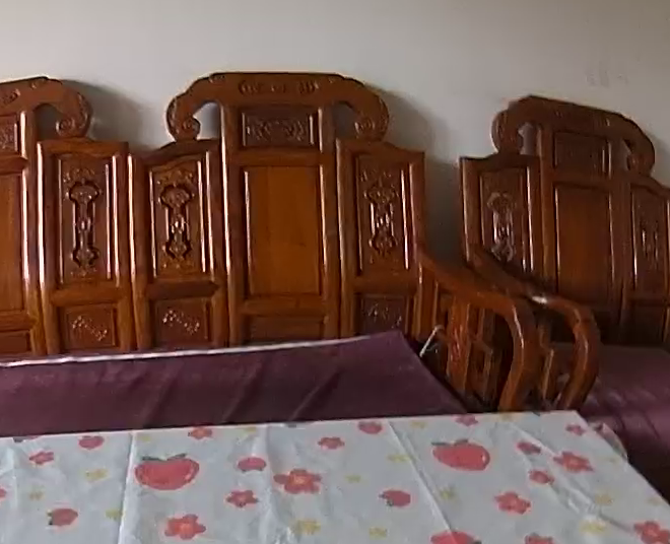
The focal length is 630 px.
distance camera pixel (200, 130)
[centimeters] ~145.3 centimeters
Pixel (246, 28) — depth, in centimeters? ~145.0 centimeters
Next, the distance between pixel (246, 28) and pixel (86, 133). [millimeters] ~455 millimeters
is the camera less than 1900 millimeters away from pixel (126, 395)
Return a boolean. true
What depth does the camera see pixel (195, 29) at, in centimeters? ~142.6 centimeters
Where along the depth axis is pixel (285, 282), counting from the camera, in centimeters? ~147.6 centimeters
